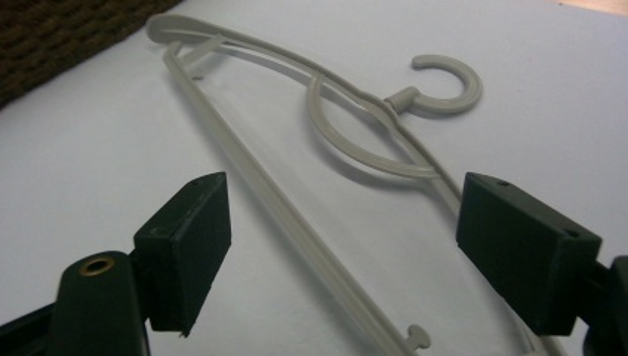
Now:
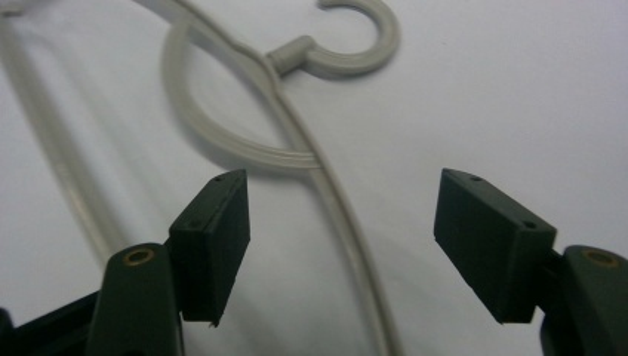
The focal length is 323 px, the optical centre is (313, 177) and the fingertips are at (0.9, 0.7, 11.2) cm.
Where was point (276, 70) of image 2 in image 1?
[394, 109]
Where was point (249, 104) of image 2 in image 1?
[373, 135]
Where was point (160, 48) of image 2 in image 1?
[298, 101]
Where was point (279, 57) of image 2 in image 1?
[395, 101]
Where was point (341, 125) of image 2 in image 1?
[448, 149]
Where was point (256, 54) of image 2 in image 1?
[378, 99]
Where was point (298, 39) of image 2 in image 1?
[406, 89]
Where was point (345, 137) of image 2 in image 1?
[453, 157]
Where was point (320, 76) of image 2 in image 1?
[423, 116]
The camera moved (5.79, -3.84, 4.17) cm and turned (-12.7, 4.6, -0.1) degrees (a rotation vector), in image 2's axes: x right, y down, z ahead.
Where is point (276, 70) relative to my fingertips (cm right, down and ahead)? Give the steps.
In image 1: (394, 109)
Lens distortion: small
Corrected for the turn = (394, 109) rotated by (12.7, -4.6, 0.1) degrees = (372, 31)
Disparity in x = 372 - 276 = 96 px
Pixels from centre = 372 - 313 = 59 px
Depth = (focal length · move right - pixels from centre · move ahead) / disparity = (323 · 5.79 - 59 · 4.17) / 96 = (1870.17 - 246.03) / 96 = 1624.14 / 96 = 16.9 cm
Right of the camera = (x - centre x) · depth / focal length = (276 - 313) · 16.9 / 323 = -1.9 cm
Down from the camera = (y - centre y) · depth / focal length = (70 - 177) · 16.9 / 323 = -5.6 cm
Offset = (right, down, depth) - fingertips = (-1.9, -5.6, 16.9) - (0.9, 0.7, 11.2) = (-2.8, -6.3, 5.7) cm
Between the fingers? no
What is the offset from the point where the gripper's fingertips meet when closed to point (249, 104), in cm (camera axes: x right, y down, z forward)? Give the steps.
In image 1: (373, 135)
Lens distortion: small
Corrected for the turn = (373, 135) rotated by (12.7, -4.6, 0.1) degrees = (349, 60)
Disparity in x = 349 - 249 = 100 px
Pixels from centre = 349 - 313 = 36 px
Depth = (focal length · move right - pixels from centre · move ahead) / disparity = (323 · 5.79 - 36 · 4.17) / 100 = (1870.17 - 150.12) / 100 = 1720.05 / 100 = 17.2 cm
Right of the camera = (x - centre x) · depth / focal length = (249 - 313) · 17.2 / 323 = -3.4 cm
Down from the camera = (y - centre y) · depth / focal length = (104 - 177) · 17.2 / 323 = -3.9 cm
Offset = (right, down, depth) - fingertips = (-3.4, -3.9, 17.2) - (0.9, 0.7, 11.2) = (-4.3, -4.6, 6.0) cm
Between the fingers? no
